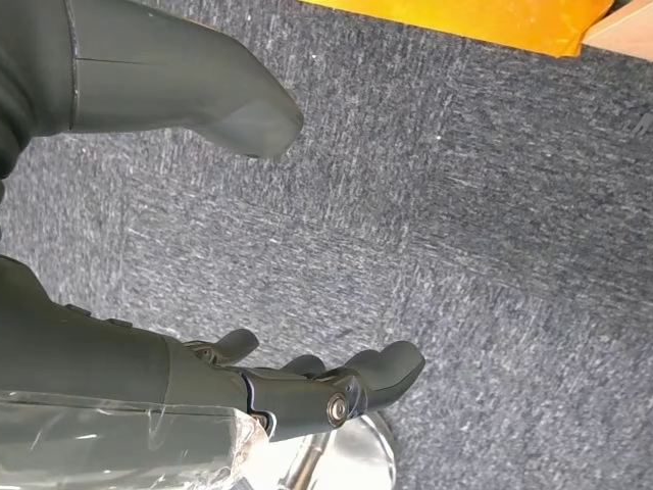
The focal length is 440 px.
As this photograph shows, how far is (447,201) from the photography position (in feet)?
1.960

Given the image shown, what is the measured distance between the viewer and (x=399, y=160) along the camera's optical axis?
1.961ft

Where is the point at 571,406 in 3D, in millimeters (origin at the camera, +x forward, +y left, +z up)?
(637, -348, -231)

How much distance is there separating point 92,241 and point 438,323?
0.614 metres

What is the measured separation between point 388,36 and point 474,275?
1.097 ft

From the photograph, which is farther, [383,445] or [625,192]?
[383,445]

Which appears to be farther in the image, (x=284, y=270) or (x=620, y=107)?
(x=284, y=270)

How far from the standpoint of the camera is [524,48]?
523 mm

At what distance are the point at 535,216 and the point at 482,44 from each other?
0.223 metres

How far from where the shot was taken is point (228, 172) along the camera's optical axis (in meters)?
0.666

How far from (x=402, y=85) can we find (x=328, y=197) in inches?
7.05

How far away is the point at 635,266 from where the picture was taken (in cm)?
56.4

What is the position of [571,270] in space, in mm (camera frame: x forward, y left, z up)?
(583, -317, -32)

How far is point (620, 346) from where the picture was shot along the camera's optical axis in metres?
0.596

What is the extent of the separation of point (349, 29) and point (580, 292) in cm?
45.4

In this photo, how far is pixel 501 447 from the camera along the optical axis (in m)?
0.684

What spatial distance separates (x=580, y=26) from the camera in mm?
502

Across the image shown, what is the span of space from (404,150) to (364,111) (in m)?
0.074

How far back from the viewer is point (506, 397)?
0.658m

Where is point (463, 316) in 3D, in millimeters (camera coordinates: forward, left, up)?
(639, -195, -103)
